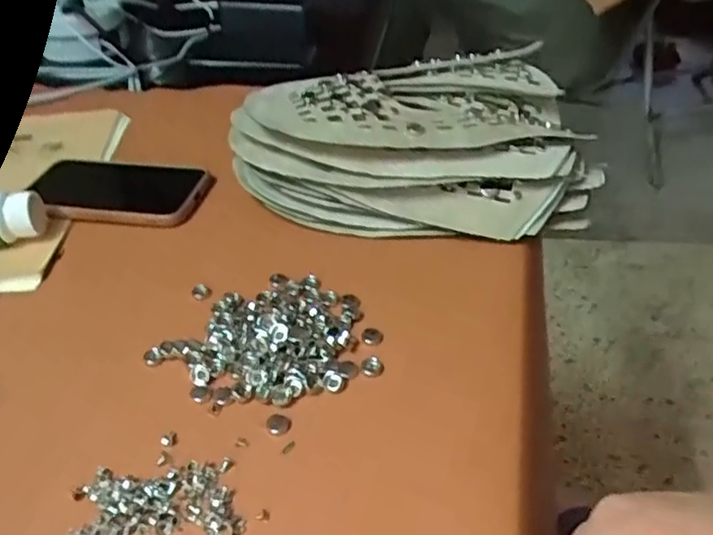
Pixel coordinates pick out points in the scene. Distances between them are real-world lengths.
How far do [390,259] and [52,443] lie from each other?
24.9cm

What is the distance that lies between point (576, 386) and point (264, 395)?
1283 millimetres

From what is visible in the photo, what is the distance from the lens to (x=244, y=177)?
505 mm

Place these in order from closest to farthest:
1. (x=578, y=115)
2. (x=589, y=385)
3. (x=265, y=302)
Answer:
1. (x=265, y=302)
2. (x=589, y=385)
3. (x=578, y=115)

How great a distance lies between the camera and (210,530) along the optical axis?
30.1cm

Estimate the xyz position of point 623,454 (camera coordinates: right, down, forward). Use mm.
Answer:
(505, 353, 1232)

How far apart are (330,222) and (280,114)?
88 mm

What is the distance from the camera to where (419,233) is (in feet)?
1.516

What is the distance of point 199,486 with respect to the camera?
1.044 ft

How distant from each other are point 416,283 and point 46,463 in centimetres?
26.6

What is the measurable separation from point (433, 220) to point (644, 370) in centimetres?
124.6

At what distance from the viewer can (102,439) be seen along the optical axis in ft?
1.150

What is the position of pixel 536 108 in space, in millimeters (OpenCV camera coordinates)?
(157, -139, 568)

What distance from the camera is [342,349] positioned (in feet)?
1.244

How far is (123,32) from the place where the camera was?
3.115ft

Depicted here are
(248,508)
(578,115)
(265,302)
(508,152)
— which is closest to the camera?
(248,508)

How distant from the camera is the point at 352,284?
0.493 meters

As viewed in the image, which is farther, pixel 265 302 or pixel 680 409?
pixel 680 409

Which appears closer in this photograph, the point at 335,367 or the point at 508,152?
the point at 335,367

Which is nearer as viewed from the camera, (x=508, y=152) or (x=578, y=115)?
(x=508, y=152)

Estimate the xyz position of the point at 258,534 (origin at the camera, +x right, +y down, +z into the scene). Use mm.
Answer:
(-45, 122, 298)

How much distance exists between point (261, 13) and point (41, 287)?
580 millimetres

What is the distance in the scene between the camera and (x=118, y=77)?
2.715 feet
